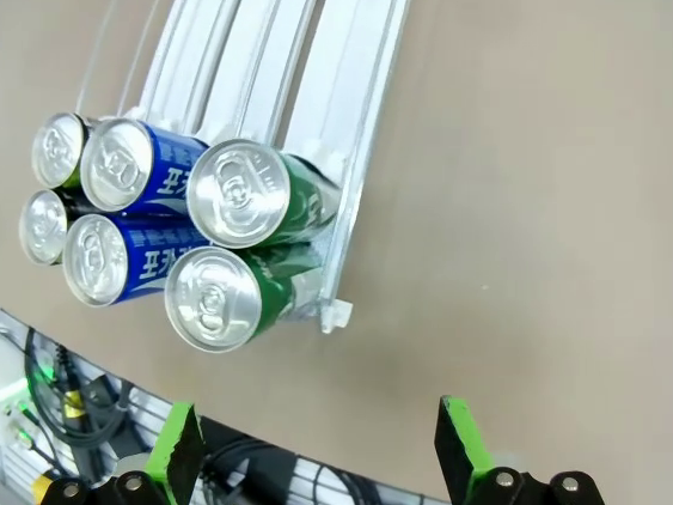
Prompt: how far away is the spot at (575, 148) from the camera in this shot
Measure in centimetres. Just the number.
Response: 29.0

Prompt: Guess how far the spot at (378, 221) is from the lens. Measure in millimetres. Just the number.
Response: 323

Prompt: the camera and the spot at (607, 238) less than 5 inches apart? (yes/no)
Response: No.

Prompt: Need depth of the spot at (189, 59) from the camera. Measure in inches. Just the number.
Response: 13.5

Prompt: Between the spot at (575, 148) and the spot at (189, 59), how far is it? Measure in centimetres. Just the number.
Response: 32.5

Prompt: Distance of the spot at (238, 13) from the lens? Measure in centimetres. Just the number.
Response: 33.1

